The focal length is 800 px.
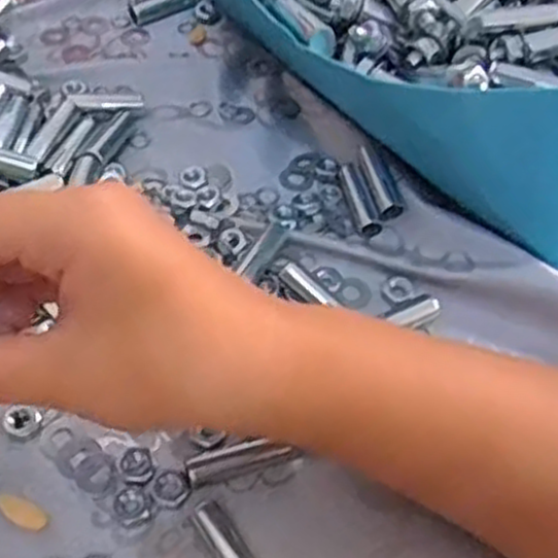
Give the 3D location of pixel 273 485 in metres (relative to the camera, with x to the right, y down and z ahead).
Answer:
(-0.002, 0.076, 0.297)

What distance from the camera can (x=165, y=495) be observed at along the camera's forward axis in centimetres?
29.0

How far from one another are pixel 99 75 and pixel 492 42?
0.684 feet

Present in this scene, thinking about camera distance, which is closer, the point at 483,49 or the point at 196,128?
the point at 483,49

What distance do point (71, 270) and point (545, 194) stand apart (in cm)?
20.2

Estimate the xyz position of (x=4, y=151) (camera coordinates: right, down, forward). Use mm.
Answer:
(-124, -58, 363)

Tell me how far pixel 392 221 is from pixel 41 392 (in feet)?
0.645

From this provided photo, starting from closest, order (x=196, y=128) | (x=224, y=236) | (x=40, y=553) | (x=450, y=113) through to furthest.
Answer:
(x=40, y=553) → (x=450, y=113) → (x=224, y=236) → (x=196, y=128)

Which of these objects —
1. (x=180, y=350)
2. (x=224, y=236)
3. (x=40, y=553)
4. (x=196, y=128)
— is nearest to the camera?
(x=180, y=350)

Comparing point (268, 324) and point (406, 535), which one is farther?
point (406, 535)

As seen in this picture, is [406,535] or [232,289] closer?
[232,289]

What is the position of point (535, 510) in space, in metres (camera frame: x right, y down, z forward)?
(0.080, 0.072, 0.249)

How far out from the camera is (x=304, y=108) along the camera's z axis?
1.397 feet

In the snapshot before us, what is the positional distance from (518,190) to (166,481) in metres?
0.182

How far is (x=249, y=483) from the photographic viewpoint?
29.7cm

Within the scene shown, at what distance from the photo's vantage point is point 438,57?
0.331 meters

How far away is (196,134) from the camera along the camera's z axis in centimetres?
41.0

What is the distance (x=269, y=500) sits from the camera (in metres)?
0.293

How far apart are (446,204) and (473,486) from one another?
0.530ft

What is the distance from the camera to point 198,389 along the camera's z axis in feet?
0.750

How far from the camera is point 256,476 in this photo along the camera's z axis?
299mm

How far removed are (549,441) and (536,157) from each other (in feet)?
0.401

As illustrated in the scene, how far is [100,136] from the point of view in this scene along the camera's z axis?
383 millimetres
